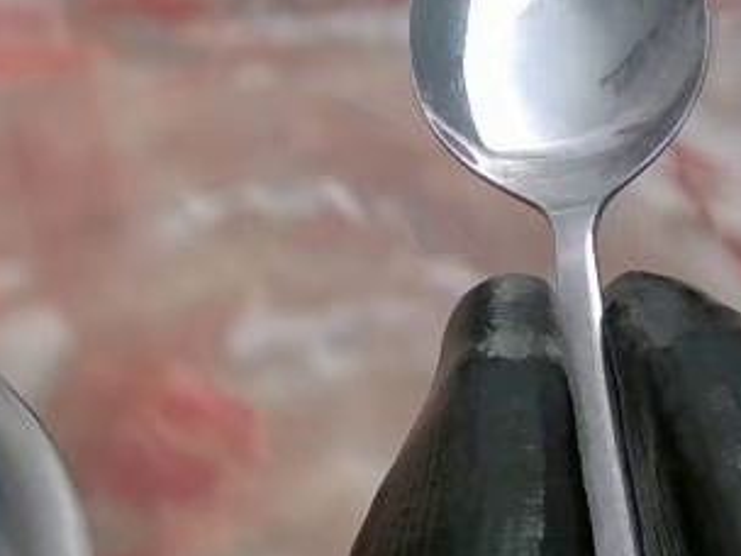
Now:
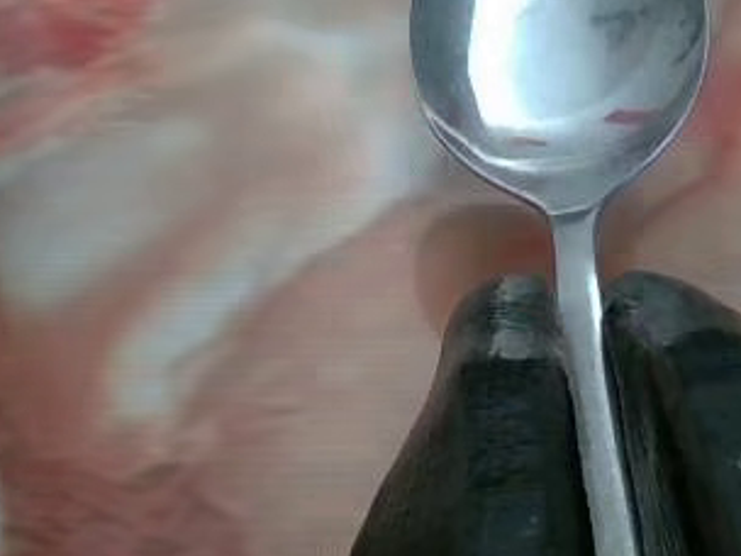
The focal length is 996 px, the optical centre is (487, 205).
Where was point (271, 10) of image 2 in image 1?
[356, 444]
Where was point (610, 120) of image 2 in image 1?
out of view
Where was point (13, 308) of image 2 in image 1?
out of view
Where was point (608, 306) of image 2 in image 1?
on the gripper
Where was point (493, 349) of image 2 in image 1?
on the gripper
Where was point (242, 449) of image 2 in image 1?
out of view
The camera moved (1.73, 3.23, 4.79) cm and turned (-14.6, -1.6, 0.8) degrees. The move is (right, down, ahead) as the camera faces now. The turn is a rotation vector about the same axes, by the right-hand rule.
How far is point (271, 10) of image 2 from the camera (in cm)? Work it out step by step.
In image 1: (356, 444)
Lens distortion: small
Corrected for the turn = (356, 444) rotated by (14.6, 1.6, -0.8) degrees = (389, 187)
Parallax in y = 187 - 10 = 177 px
Pixels from centre = 187 - 205 = -18 px
Depth = (focal length * move down - pixels from centre * move ahead) / parallax = (996 * 3.23 - (-18) * 4.79) / 177 = (3217.08 - (-86.22)) / 177 = 3303.3 / 177 = 18.7 cm
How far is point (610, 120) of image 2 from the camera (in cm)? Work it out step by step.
In image 1: out of view, so can't triangulate
Depth by eye: about 12.8 cm
